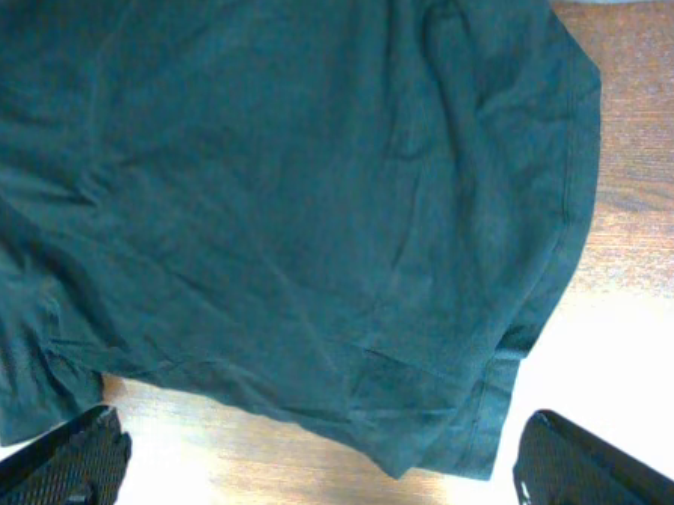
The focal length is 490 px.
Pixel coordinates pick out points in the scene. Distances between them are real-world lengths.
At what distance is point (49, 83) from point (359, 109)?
302 mm

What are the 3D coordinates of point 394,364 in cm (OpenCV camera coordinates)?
(4.7, 9.1, 40.2)

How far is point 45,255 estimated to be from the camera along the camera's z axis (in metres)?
0.456

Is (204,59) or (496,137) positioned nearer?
(496,137)

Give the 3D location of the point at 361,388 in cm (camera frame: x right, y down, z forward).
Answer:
(2.0, 11.3, 40.9)

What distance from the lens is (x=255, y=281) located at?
1.399 ft

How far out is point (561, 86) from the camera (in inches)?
14.63

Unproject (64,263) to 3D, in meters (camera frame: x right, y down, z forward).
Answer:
(-0.260, 0.010, 0.455)

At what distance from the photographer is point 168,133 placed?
1.432 feet

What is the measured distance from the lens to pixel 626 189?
1.224ft

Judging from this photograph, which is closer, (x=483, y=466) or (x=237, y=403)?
(x=483, y=466)

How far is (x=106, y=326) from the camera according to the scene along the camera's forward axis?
45.4 centimetres

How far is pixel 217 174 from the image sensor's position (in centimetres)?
42.9

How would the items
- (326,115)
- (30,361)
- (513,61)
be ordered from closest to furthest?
(513,61) < (326,115) < (30,361)

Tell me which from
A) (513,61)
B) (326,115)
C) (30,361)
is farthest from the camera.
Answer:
(30,361)

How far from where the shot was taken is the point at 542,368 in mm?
390

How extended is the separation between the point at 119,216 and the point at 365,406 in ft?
0.916

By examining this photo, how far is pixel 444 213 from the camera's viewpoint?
390mm

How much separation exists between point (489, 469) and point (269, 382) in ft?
0.642

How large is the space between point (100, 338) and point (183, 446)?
12.9 centimetres

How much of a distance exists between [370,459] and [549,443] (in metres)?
0.348

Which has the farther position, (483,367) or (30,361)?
(30,361)

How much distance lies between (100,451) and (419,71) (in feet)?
1.215
